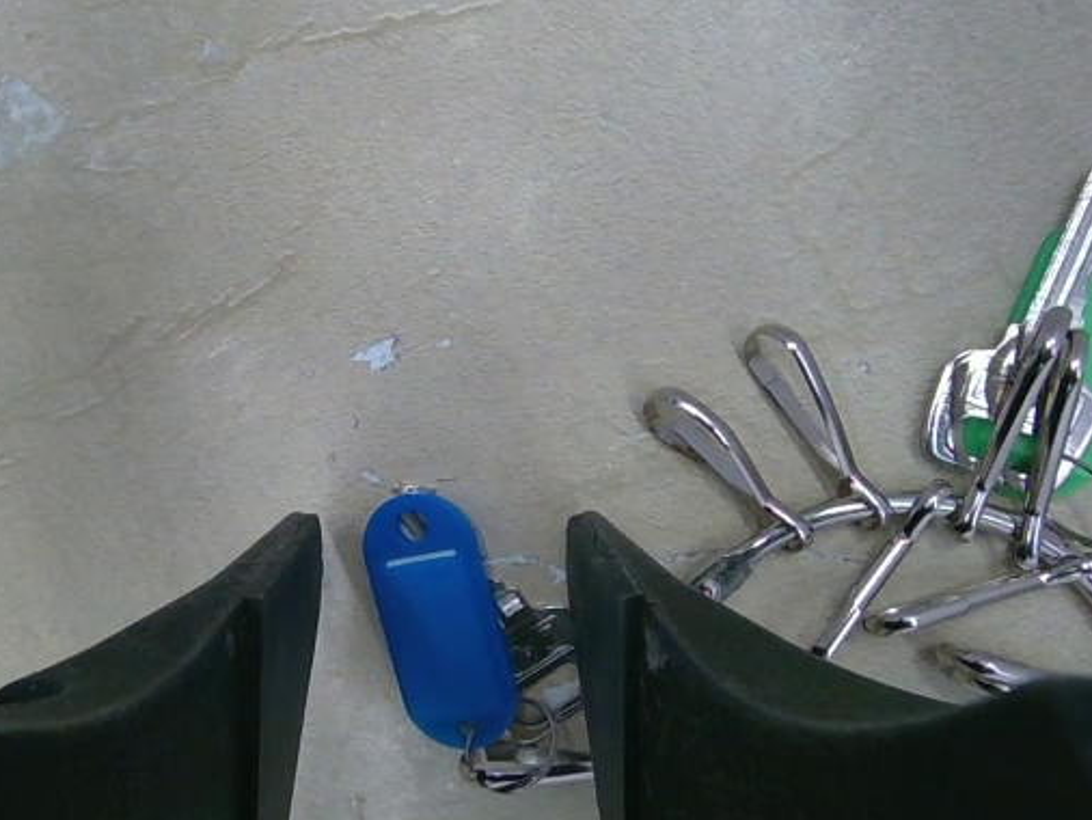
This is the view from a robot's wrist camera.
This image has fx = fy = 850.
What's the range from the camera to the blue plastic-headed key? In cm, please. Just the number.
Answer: 14.7
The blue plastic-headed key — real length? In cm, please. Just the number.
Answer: 4.6
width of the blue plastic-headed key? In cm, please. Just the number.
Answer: 2.0
